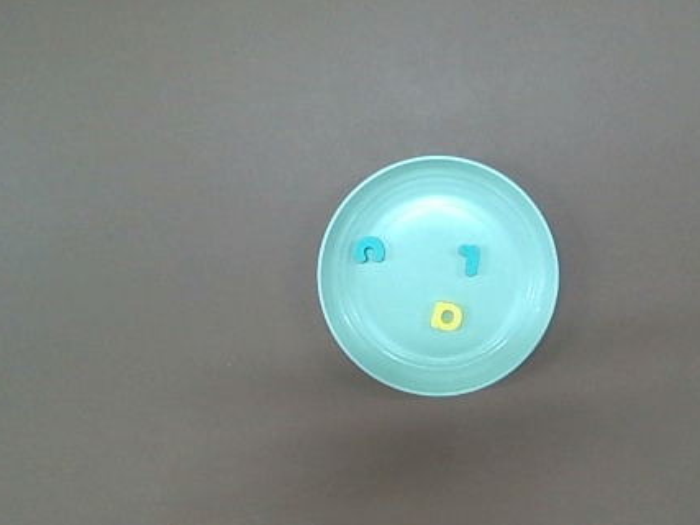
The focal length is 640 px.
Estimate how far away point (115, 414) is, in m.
0.565
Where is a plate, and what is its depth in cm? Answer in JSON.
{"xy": [438, 274], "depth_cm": 53.9}
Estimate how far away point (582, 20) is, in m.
0.513
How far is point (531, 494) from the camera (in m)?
0.573
